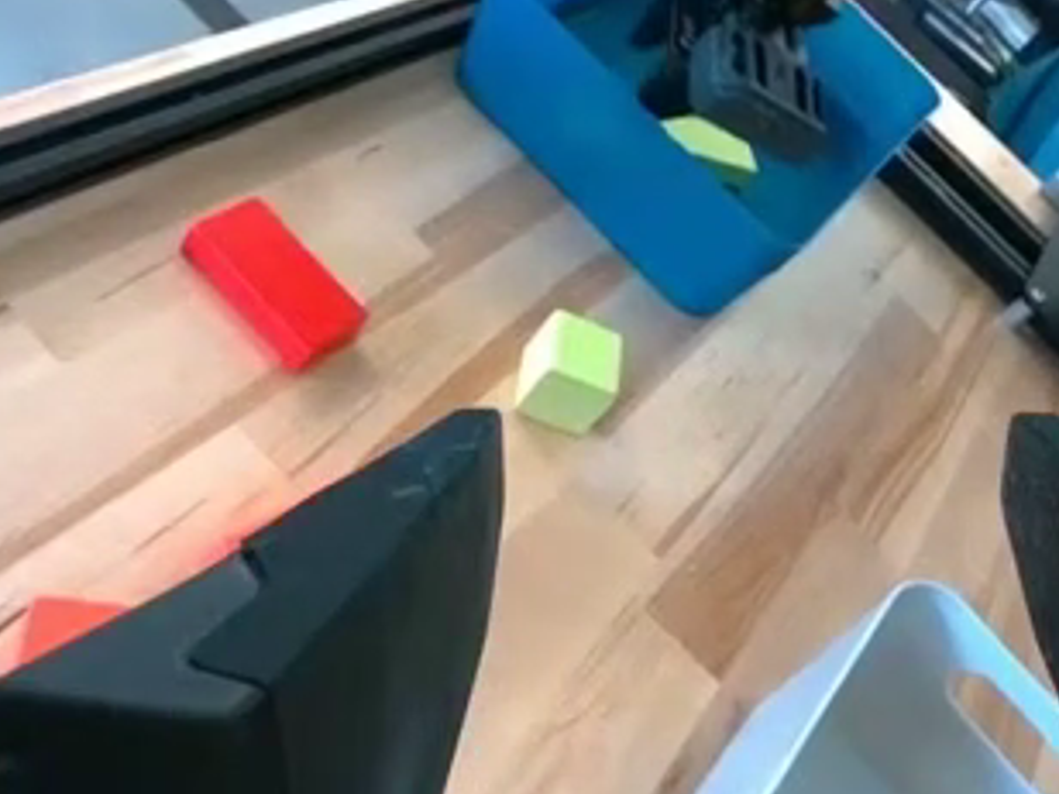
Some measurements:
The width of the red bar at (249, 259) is 3.1 cm.
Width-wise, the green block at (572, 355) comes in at 3.9 cm.
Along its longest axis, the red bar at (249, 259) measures 6.5 cm.
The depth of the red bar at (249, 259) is 38.4 cm.
